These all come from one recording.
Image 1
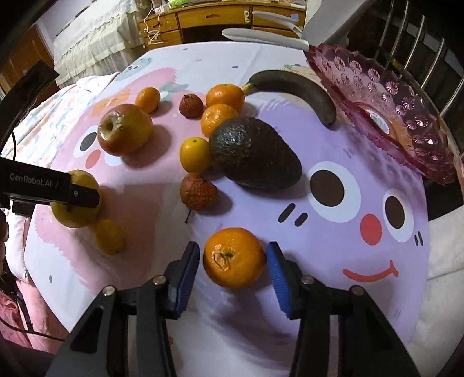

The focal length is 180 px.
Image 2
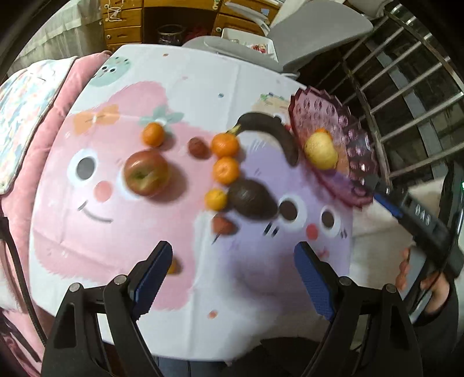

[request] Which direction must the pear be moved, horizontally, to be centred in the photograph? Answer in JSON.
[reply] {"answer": "left"}
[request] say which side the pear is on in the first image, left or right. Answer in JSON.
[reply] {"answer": "left"}
